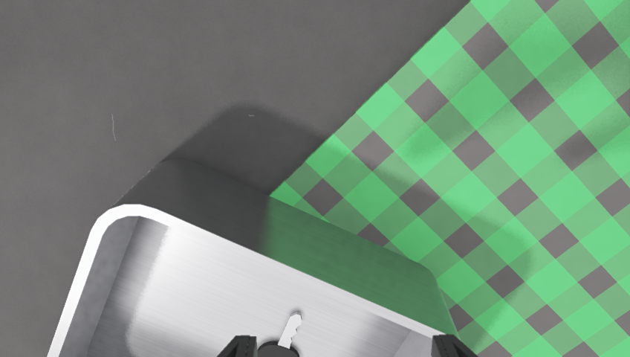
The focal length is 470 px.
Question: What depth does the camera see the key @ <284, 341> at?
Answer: 25.2 centimeters.

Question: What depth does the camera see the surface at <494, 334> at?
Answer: 25.5 centimeters.

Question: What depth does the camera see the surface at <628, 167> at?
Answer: 22.1 centimeters.

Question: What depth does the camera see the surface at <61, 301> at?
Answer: 25.7 centimeters.

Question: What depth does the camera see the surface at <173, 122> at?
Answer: 22.1 centimeters.

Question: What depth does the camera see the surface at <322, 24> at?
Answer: 20.5 centimeters.

